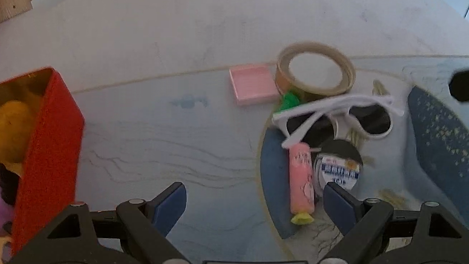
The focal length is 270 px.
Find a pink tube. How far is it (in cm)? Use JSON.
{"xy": [302, 181], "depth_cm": 18.0}
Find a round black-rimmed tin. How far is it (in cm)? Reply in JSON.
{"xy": [340, 167], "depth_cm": 18.6}
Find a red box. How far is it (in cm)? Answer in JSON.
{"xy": [48, 141], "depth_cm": 14.9}
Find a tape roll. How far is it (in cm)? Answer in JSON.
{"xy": [315, 73], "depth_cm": 24.4}
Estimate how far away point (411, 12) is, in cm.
40.6
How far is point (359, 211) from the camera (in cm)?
10.2
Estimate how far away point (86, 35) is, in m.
0.312
